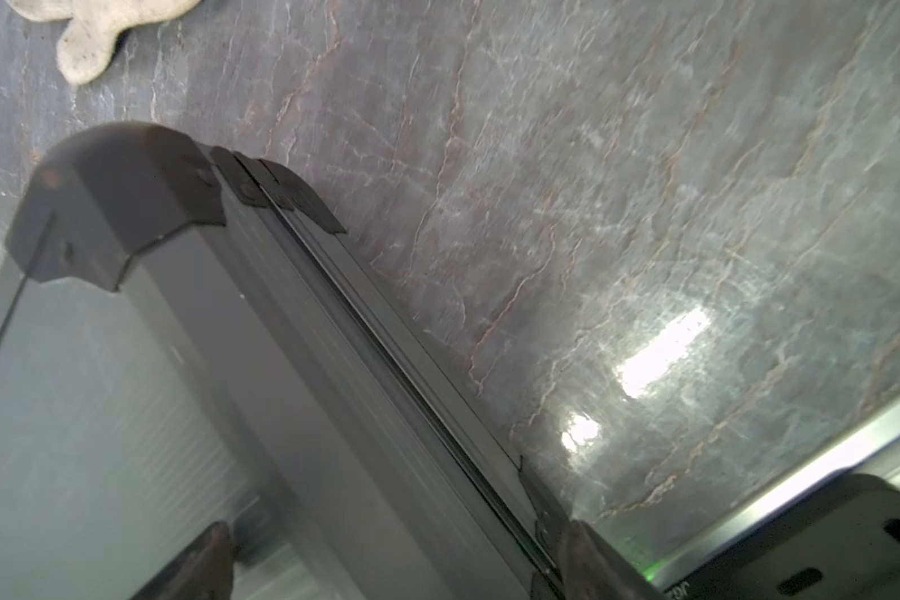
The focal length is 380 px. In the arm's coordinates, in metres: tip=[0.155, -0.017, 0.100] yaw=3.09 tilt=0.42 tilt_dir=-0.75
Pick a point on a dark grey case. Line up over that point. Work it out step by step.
Dark grey case: pixel (198, 373)
Where the gripper would land: (398, 546)
Gap right in the picture ~ -0.045 m
Gap up in the picture ~ 0.041 m
Picture right, in the arm's axes = (cos(yaw), sin(yaw)) = (cos(3.09), sin(3.09)) = (-0.999, 0.052)
Picture up, in the arm's axes = (-sin(yaw), cos(yaw)) = (-0.052, -0.999)
Move = gap right * picture right + gap up * picture up = -0.045 * (-0.999, 0.052) + 0.041 * (-0.052, -0.999) = (0.043, -0.043) m
Goal = tip + move = (0.155, -0.017) + (0.043, -0.043) = (0.198, -0.060) m
Distance to move = sqrt(0.043**2 + (-0.043)**2) = 0.061 m
Lined up to begin with (within 0.02 m)? 0.061 >= 0.02, so no
